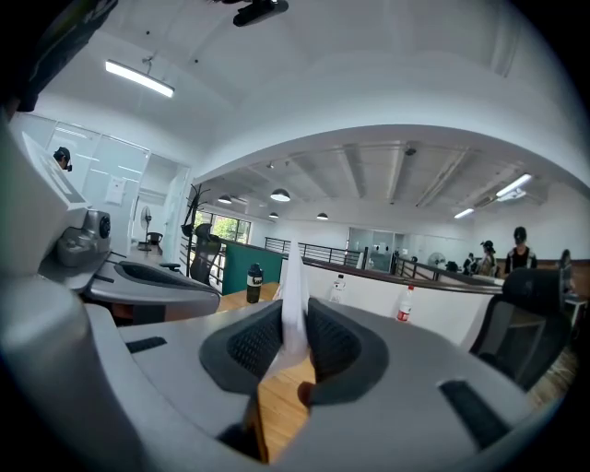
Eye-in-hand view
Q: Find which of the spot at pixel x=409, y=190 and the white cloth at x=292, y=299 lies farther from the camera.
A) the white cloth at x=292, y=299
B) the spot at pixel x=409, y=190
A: B
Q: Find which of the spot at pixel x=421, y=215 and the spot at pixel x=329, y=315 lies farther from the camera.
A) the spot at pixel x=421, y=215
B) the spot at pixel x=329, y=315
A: A
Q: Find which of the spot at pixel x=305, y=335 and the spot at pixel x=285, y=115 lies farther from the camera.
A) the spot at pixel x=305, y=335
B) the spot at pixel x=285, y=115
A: B
